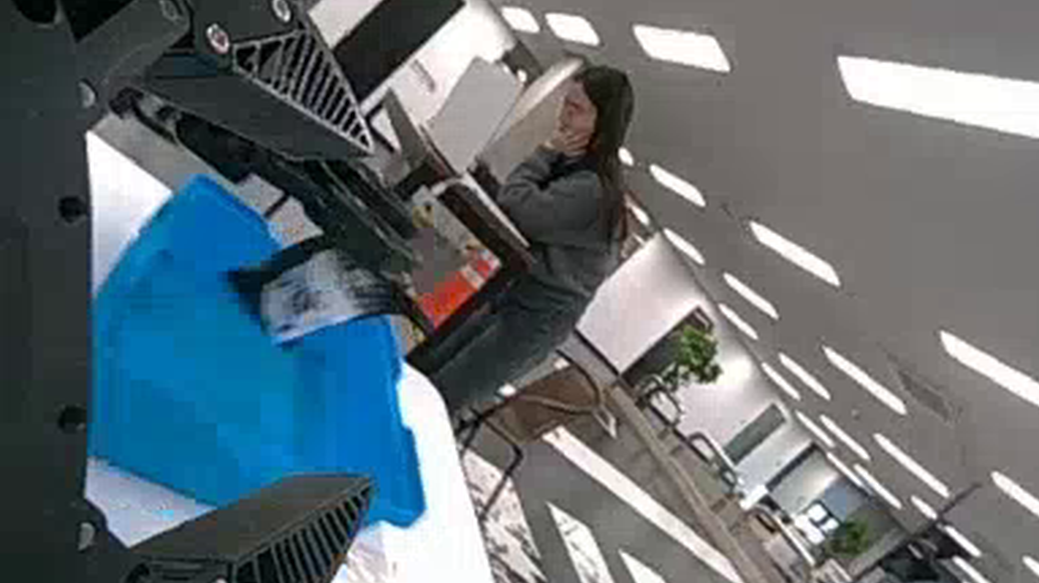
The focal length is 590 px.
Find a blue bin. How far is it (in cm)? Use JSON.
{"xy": [204, 429], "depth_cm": 31.5}
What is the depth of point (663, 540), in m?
4.71
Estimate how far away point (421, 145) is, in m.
1.28
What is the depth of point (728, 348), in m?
9.01
